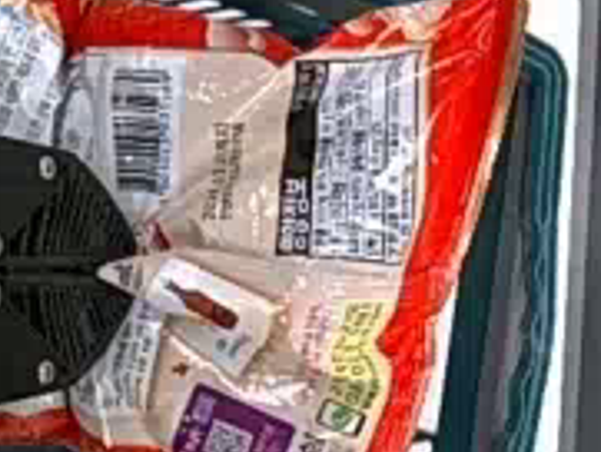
Check: pixel 532,184 nearer than 20 centimetres to camera?
No.
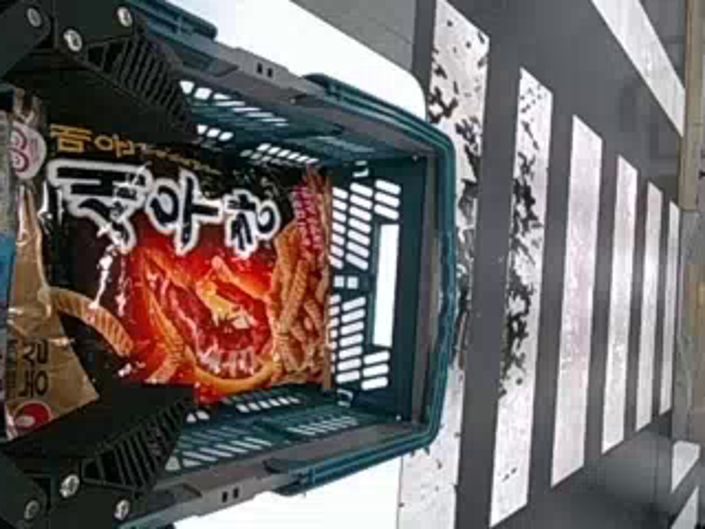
Check: pixel 640,486 nearer than 800 centimetres to camera?
Yes.
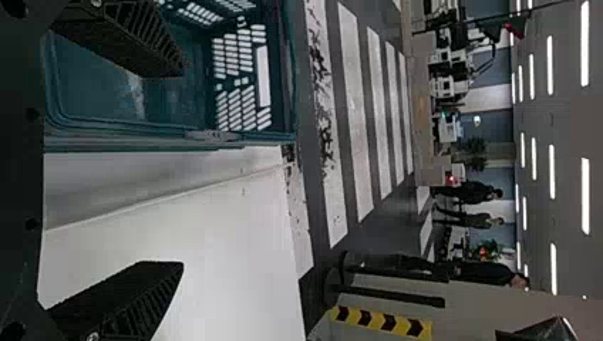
Check: pixel 444,290 nearer than 100 centimetres to camera?
No.
